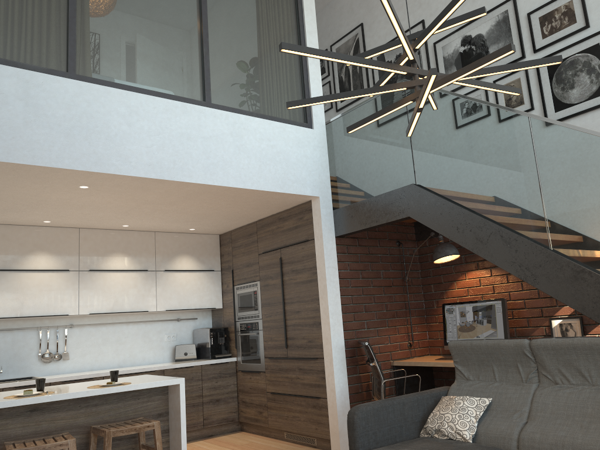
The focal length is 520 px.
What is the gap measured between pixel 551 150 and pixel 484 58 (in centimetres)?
193

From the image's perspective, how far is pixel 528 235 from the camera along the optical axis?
356 cm

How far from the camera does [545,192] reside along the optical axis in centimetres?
348

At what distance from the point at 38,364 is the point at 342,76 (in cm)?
505

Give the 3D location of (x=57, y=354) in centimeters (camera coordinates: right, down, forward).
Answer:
(-263, 140, 562)

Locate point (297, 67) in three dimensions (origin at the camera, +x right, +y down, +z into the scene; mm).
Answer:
(-27, -1615, 5335)

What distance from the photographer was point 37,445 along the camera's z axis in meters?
3.09

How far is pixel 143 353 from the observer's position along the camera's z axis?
618cm

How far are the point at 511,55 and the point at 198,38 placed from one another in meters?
2.97

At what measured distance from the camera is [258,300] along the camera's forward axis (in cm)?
590

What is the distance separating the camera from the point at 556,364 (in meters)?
3.20

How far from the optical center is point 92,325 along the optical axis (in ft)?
19.2

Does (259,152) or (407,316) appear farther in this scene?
(407,316)

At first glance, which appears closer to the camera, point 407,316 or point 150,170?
point 150,170

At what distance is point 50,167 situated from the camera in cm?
367

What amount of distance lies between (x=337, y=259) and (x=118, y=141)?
2.30 meters

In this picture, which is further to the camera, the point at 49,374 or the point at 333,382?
the point at 49,374

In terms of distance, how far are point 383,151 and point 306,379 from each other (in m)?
2.34

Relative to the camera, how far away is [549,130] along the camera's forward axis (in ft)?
11.4

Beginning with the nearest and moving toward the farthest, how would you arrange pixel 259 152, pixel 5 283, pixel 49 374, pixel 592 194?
pixel 592 194
pixel 259 152
pixel 5 283
pixel 49 374

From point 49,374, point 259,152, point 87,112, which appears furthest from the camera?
point 49,374

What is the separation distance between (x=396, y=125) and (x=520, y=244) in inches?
62.8

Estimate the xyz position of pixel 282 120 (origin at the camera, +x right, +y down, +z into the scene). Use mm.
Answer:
(-173, -1009, 5042)
